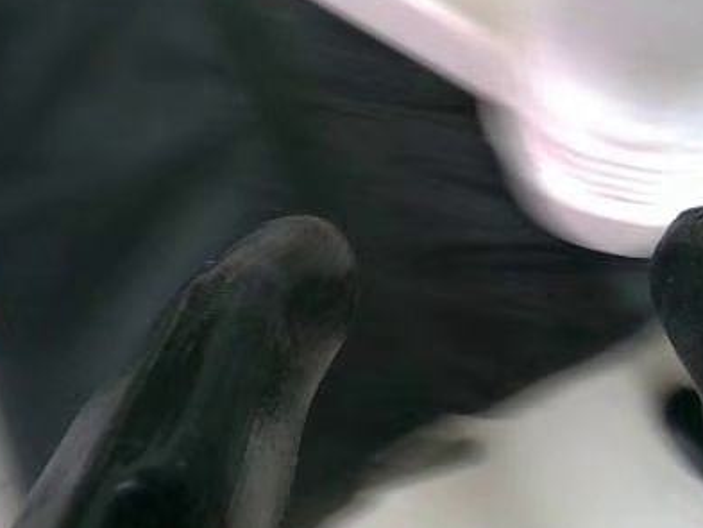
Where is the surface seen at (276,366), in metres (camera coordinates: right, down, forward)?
(-0.007, 0.010, 0.075)

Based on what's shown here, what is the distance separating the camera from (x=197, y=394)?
0.213 ft

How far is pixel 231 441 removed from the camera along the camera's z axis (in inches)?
2.59

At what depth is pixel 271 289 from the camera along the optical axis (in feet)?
0.261

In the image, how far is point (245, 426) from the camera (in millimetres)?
68

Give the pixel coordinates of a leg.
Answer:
(666, 136)

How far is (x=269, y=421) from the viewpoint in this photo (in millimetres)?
72

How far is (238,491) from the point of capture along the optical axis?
67mm

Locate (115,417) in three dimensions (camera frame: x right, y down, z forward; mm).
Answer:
(-19, 13, 64)

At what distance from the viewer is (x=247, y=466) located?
0.222 ft

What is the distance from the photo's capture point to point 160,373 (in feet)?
0.217
